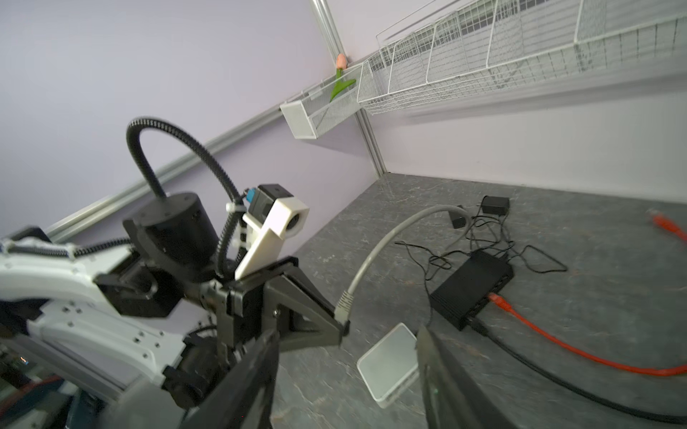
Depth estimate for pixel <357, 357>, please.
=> About 43.6 cm.
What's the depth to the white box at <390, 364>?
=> About 38.1 cm.
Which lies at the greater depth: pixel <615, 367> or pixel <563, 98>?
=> Pixel <563, 98>.
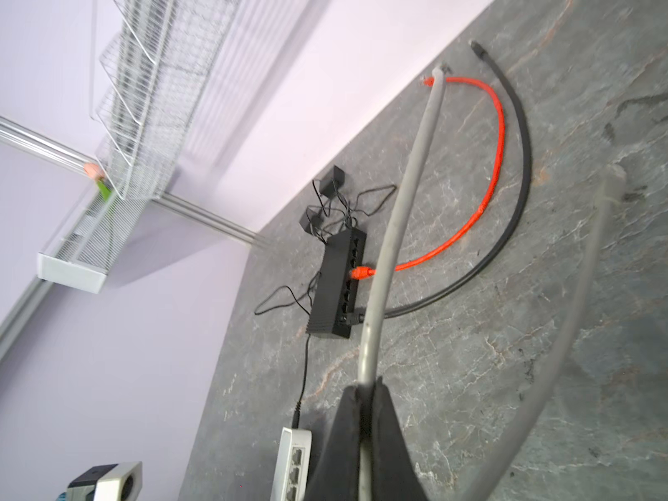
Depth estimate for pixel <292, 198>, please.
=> About 80.5 cm.
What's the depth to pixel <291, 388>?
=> About 42.7 cm.
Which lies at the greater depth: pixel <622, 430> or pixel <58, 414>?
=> Pixel <58, 414>.
